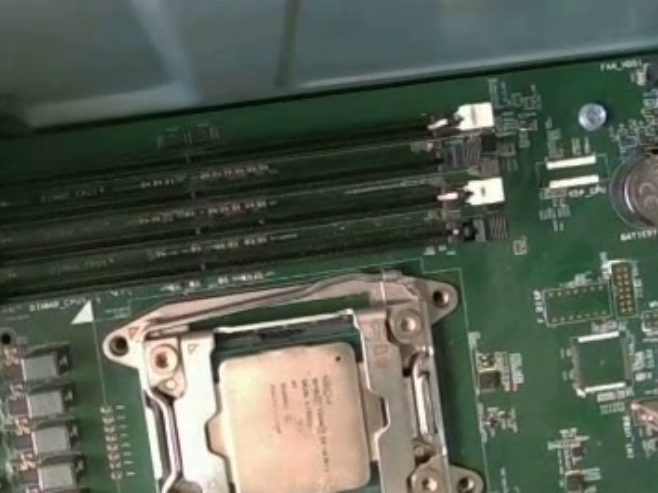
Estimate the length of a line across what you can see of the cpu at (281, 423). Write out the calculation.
Physical size ≈ 4.3 cm
Edge pixels: (211, 435), (363, 411)
Size in the image = √((363 − 211)² + (435 − 411)²) = 154 px
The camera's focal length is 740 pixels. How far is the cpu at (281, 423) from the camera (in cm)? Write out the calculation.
Depth = focal length × physical size ÷ size in the image = 740 × 4.3 ÷ 154 = 20.7 cm
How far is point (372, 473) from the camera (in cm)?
21.1
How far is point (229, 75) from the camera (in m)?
0.177
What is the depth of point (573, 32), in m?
0.183
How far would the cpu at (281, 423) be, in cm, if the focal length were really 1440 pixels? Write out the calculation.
Depth = focal length × physical size ÷ size in the image = 1440 × 4.3 ÷ 154 = 40.2 cm
